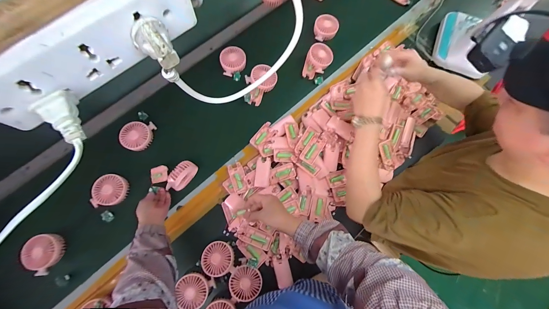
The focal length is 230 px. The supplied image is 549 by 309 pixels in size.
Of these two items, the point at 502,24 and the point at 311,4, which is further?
the point at 311,4

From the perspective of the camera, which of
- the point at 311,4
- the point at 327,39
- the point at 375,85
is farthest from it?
the point at 311,4

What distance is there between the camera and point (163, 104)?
74.4cm

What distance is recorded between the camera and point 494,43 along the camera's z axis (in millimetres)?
351

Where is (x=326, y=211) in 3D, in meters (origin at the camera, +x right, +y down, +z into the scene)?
(0.155, 0.172, 0.698)

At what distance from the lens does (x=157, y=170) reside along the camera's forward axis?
69.8 centimetres

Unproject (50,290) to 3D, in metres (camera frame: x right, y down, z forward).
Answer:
(-0.600, 0.365, 0.620)

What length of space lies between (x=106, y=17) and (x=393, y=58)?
1.994 ft

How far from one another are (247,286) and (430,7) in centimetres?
130.2

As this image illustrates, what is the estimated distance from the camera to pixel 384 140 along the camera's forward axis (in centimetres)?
73.9

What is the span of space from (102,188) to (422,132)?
1042mm

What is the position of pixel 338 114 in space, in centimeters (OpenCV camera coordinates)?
(21.0, -13.1, 75.6)

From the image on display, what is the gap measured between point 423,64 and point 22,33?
717 mm

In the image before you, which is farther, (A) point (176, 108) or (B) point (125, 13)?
(A) point (176, 108)

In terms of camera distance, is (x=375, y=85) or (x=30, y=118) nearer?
(x=30, y=118)

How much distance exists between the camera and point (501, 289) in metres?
1.439

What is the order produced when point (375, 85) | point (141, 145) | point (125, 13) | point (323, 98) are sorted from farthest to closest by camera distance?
point (323, 98) > point (141, 145) > point (375, 85) > point (125, 13)

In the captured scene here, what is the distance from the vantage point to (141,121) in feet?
2.452

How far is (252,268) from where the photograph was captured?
64.4 cm

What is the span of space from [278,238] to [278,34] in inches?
33.05

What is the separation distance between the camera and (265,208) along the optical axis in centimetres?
53.8

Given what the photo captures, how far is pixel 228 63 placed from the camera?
821mm

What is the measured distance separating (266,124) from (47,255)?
0.712m
